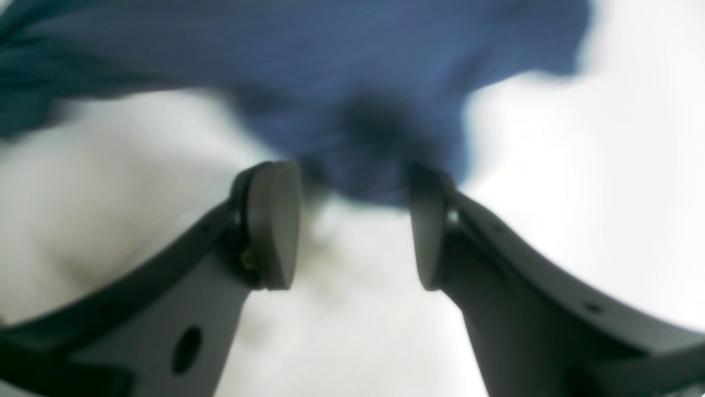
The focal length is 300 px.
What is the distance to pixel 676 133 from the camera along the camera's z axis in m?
0.199

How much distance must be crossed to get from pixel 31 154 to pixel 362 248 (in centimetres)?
24.3

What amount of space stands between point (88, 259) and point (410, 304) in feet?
0.686

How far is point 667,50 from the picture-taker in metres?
0.209

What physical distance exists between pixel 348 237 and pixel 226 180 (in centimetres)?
9.1

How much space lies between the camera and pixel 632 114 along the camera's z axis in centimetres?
20.3

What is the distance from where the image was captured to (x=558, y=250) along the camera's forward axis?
188 mm

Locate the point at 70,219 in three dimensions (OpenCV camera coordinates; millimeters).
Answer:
(-191, 14, 201)

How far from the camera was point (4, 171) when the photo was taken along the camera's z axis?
0.690ft

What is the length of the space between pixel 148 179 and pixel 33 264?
93 mm

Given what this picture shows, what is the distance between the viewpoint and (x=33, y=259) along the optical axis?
197mm

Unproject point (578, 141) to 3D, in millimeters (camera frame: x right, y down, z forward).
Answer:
(151, -38, 201)

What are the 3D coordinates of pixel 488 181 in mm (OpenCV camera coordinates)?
(88, -12, 197)

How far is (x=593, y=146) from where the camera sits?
0.656 feet

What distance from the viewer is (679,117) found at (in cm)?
20.1

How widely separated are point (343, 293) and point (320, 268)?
0.069ft

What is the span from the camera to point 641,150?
198 millimetres

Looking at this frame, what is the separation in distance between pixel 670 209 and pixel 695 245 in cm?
2.5
